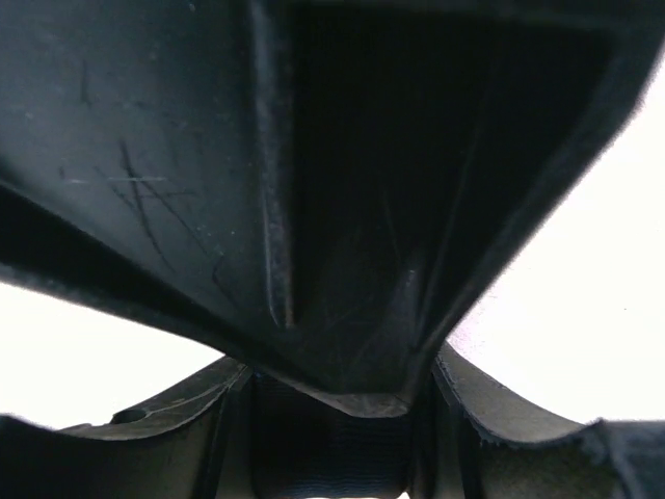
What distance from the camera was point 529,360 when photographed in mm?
153

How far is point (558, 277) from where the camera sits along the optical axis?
14.7 centimetres

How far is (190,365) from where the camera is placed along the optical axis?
0.533 ft

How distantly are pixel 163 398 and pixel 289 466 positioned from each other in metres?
0.036

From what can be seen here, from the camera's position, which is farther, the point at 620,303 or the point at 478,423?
the point at 620,303

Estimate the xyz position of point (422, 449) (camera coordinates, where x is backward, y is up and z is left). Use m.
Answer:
(-0.093, -0.042, -0.019)

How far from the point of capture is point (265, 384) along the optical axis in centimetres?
9.9

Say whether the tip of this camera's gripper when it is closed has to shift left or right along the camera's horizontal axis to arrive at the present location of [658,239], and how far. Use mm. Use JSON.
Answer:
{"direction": "right", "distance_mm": 104}

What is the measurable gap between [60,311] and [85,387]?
2.9 centimetres

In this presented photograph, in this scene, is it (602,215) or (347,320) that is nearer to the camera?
(347,320)

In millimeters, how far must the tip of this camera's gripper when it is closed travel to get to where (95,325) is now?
90

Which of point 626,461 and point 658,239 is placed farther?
point 658,239

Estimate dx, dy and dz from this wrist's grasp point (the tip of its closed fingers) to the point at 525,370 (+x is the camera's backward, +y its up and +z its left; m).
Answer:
(-0.006, -0.018, -0.062)

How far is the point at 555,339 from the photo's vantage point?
0.151 m

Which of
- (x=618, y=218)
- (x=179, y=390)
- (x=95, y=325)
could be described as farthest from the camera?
(x=95, y=325)

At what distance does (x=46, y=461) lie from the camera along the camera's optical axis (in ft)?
0.128

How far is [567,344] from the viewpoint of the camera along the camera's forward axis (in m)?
0.151

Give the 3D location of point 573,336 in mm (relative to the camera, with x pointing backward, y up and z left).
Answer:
(-151, -31, -85)

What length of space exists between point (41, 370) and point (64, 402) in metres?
0.014

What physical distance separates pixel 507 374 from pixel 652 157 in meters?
0.088

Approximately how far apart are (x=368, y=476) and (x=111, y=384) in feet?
0.349

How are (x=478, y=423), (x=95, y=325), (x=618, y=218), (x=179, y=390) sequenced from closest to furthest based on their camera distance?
(x=478, y=423)
(x=179, y=390)
(x=618, y=218)
(x=95, y=325)

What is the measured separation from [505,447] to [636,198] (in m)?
0.136

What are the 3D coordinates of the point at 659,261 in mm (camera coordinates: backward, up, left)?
(-144, -4, -113)

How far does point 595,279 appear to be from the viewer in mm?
146

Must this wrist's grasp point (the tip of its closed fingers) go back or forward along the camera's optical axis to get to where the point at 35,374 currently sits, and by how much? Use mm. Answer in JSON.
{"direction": "forward", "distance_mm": 19}

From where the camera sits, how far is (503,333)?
6.00 inches
